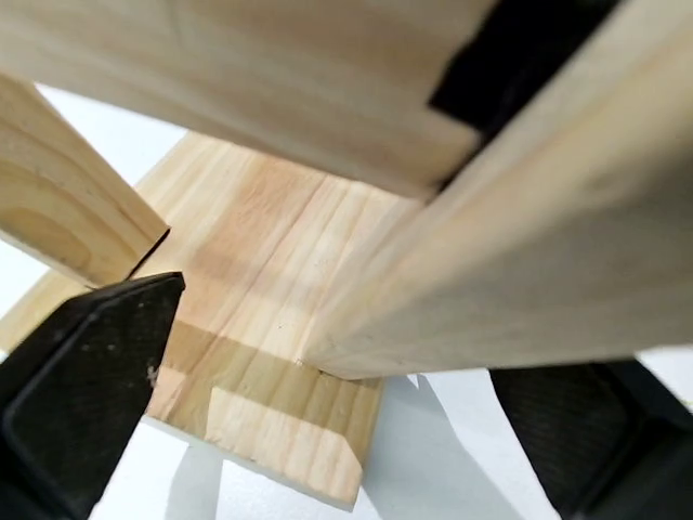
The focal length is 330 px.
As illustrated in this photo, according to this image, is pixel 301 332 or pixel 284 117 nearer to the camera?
pixel 284 117

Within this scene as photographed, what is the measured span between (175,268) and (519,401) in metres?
0.14

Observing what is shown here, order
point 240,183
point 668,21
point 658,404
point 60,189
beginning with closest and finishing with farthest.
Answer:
1. point 668,21
2. point 658,404
3. point 60,189
4. point 240,183

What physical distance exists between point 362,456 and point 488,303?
0.302 feet

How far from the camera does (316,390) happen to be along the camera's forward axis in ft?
0.40

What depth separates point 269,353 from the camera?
129 millimetres

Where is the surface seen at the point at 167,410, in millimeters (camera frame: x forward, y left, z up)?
(115, 61, -49)

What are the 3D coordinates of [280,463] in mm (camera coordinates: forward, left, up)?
(110, 20, -64)

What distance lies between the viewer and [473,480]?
0.415ft

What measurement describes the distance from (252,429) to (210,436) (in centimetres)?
1.4

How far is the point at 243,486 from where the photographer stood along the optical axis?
0.396ft

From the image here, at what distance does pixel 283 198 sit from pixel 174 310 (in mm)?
100

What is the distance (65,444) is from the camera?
57 millimetres

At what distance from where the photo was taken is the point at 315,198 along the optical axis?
0.18 meters

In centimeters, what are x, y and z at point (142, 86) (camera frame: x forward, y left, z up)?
(5.2, 3.1, 2.9)

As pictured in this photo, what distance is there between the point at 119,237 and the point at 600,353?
6.09 inches

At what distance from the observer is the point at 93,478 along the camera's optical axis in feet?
0.21

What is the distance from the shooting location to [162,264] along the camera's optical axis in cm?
14.7

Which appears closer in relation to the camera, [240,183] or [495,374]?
[495,374]

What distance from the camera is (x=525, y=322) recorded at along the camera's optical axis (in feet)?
0.14

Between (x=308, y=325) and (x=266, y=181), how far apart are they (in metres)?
0.09

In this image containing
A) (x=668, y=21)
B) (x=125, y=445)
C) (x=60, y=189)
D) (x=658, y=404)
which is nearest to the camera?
(x=668, y=21)

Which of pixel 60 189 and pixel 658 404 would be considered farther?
pixel 60 189
